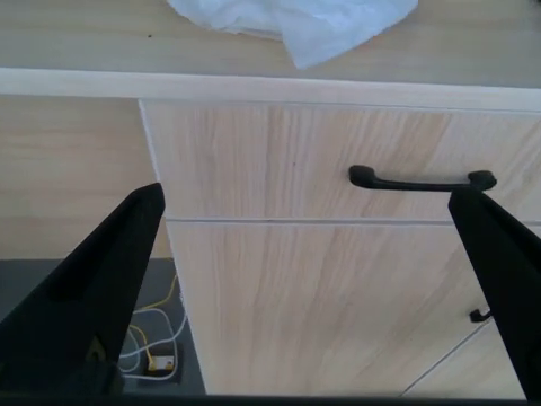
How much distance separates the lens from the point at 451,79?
0.850ft

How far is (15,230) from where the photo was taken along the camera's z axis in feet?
3.591

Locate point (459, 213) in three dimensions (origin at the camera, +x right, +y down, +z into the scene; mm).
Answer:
(65, 4, 123)

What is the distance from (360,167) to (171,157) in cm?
15.1

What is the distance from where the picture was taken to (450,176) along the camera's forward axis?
31.1 cm

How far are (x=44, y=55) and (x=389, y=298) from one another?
1.429 feet

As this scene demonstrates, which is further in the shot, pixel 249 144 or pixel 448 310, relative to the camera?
pixel 448 310

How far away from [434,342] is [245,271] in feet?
1.232

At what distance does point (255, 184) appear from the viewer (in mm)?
314

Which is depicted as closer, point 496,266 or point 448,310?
point 496,266

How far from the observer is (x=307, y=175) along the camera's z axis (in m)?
0.307

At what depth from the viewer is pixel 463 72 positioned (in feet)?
0.871

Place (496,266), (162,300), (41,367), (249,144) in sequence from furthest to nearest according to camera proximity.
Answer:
(162,300), (249,144), (496,266), (41,367)

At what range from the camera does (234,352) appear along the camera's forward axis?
0.588 m

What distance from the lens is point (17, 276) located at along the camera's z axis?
1.163 m

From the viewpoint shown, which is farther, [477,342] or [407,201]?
[477,342]

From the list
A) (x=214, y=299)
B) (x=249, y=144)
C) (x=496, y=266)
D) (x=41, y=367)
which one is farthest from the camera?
(x=214, y=299)

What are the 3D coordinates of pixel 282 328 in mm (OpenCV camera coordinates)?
(18, 182, 526)

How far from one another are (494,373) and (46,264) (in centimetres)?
126.7

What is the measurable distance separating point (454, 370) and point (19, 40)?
0.804 m

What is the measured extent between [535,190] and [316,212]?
0.693 ft

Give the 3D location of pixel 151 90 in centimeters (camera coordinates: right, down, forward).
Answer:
(-7.8, -7.3, 24.5)

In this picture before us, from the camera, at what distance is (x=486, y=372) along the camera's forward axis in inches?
27.52
